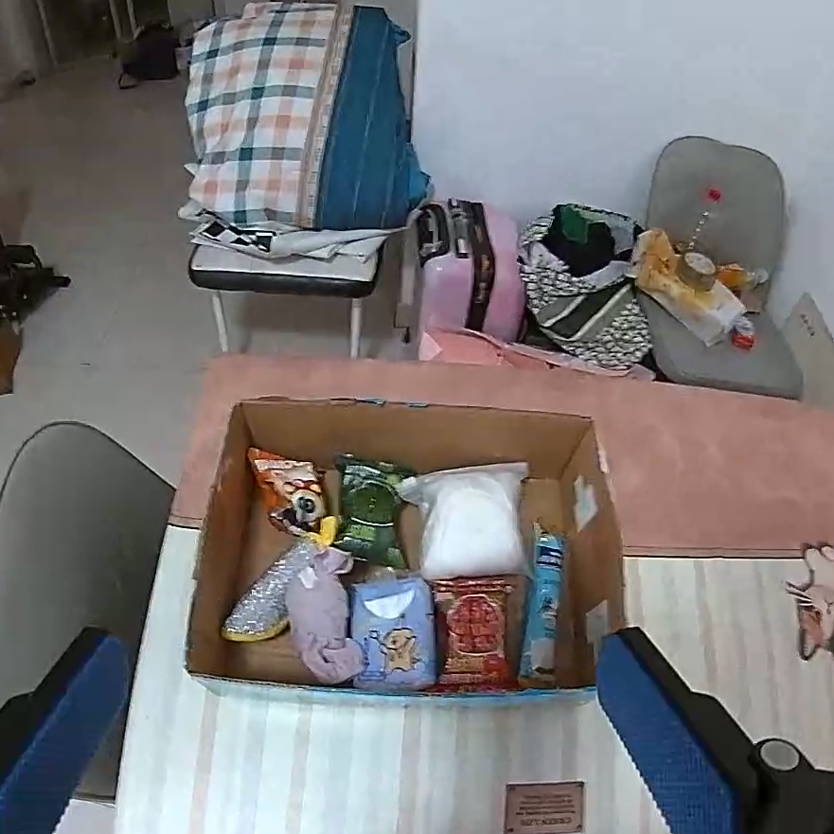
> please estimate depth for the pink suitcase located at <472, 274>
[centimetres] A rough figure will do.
115
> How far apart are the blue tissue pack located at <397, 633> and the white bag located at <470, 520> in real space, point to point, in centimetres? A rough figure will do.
12
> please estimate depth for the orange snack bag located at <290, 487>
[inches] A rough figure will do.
21
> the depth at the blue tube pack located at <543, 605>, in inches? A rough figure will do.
20
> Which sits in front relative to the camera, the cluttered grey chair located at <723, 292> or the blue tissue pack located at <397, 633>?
blue tissue pack
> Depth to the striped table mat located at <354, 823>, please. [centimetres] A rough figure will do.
43
